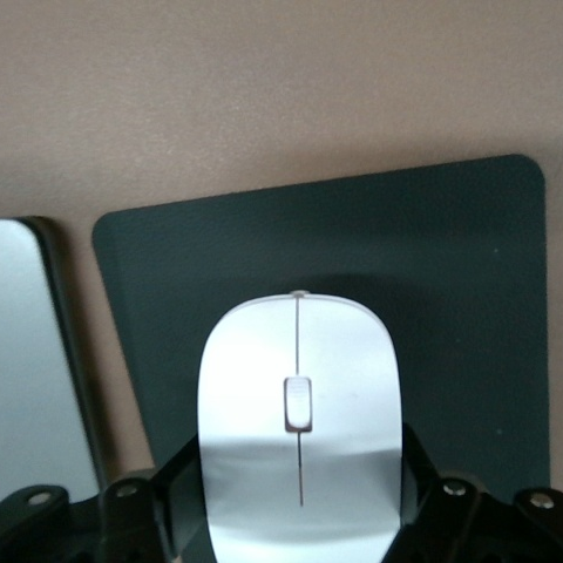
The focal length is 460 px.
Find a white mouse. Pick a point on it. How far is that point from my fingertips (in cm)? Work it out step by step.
Where the fingertips would meet: pixel (307, 458), depth ≈ 16.4 cm
White mouse: pixel (302, 415), depth ≈ 12.6 cm
Forward = object depth - fingertip depth = 12.6 - 16.4 = -3.8 cm
Right of the fingertips ≈ 0.1 cm
Down from the fingertips ≈ -2.6 cm
Distance = sqrt(forward^2 + right^2 + down^2) = sqrt((-3.8)^2 + 0.1^2 + (-2.6)^2) = 4.6 cm
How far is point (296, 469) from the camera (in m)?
0.13
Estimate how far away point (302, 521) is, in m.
0.13
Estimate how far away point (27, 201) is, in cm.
16.1
